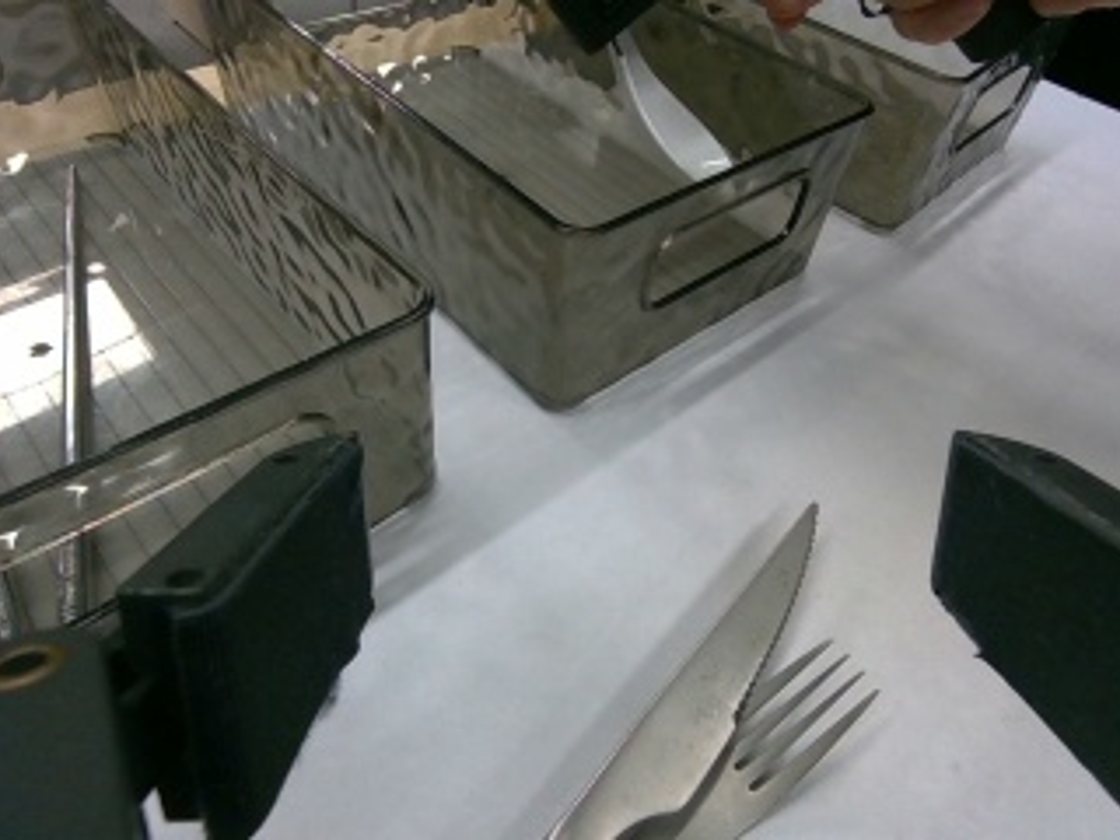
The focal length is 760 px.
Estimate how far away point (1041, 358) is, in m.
0.315
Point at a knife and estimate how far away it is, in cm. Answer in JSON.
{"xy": [649, 778], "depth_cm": 18.4}
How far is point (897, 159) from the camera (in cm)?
34.0
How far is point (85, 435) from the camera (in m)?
0.236
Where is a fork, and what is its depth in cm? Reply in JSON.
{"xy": [757, 771], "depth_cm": 19.3}
